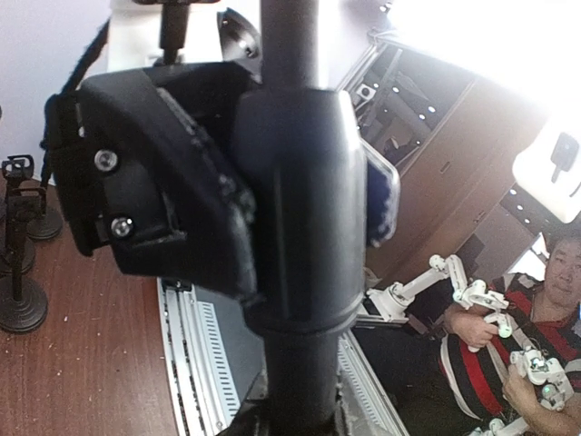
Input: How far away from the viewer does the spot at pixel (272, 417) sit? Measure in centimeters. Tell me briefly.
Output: Looks like 6.8 centimeters.
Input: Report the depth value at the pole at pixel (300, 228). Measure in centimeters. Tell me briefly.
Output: Maybe 4.6 centimeters.
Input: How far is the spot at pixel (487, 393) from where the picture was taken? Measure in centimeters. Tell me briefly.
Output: Roughly 72.6 centimeters from the viewpoint.
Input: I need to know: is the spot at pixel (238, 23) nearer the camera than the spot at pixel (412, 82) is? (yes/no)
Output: Yes
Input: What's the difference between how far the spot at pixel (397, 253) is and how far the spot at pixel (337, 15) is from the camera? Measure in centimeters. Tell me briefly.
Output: Around 230.2 centimeters, I think.
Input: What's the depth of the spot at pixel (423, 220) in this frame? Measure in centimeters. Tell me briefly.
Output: Somewhere near 275.8 centimeters.
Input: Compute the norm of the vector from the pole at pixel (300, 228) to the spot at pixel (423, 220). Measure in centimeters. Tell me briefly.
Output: I get 296.4 centimeters.
